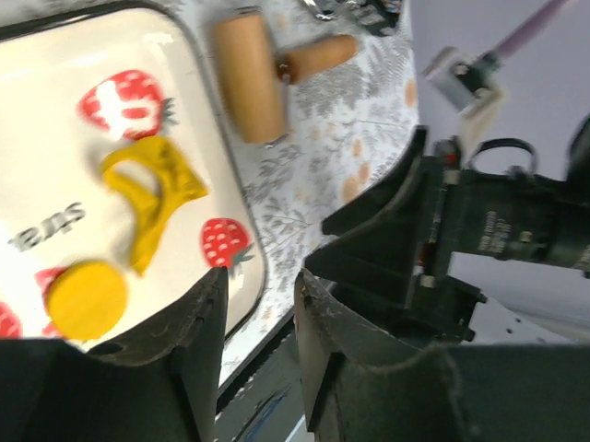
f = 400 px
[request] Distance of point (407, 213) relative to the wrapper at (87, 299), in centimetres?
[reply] Straight line: 21.3 centimetres.
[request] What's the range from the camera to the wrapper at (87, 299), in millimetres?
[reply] That's 247 millimetres.
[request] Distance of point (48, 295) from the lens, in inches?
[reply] It's 9.0 inches away.
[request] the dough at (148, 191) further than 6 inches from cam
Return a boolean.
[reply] true
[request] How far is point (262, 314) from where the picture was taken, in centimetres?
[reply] Roughly 40.4 centimetres from the viewpoint.
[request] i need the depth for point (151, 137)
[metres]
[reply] 0.271 metres, roughly.
